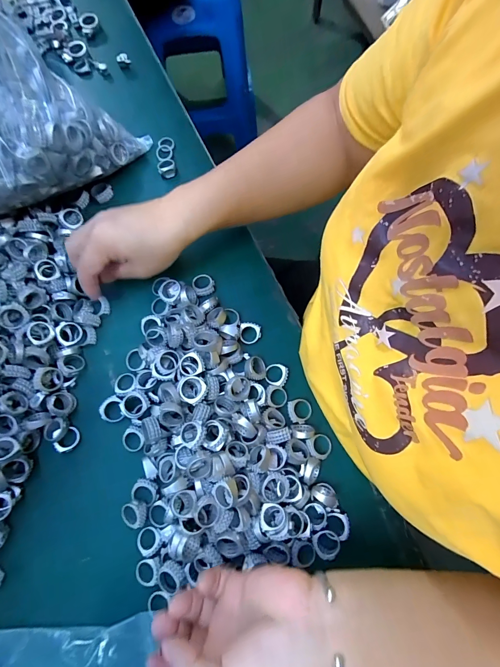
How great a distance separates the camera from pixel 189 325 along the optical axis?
32.3cm

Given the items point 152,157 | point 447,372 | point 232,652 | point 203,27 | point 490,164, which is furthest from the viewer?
point 203,27

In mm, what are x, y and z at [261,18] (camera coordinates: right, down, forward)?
(46, -1275, 1329)

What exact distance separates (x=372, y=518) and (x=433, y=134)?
31.0cm

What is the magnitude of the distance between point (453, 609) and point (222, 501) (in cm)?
17.1

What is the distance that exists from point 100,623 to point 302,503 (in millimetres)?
199

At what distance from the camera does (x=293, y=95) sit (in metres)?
1.445

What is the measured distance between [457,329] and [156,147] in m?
0.408

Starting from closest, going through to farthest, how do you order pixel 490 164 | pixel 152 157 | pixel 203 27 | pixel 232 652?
1. pixel 490 164
2. pixel 232 652
3. pixel 152 157
4. pixel 203 27

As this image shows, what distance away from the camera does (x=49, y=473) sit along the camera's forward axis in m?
0.328

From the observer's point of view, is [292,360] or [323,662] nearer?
[323,662]

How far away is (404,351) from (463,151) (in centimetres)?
10.6

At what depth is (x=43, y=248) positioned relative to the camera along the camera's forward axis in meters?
0.341

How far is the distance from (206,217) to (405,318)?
0.201 meters

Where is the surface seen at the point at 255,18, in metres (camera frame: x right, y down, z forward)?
(0.023, -1.271, 1.325)

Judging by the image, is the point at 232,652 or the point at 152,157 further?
the point at 152,157

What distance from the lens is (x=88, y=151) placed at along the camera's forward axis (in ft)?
1.137

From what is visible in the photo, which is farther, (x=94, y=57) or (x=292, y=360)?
(x=94, y=57)

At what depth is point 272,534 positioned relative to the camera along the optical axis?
27.4cm

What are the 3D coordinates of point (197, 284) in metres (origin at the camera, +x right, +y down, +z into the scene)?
(-0.058, -0.055, 0.364)

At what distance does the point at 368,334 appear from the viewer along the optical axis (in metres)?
0.216

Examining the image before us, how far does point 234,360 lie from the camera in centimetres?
33.3

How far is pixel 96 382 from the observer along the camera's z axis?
0.346 m
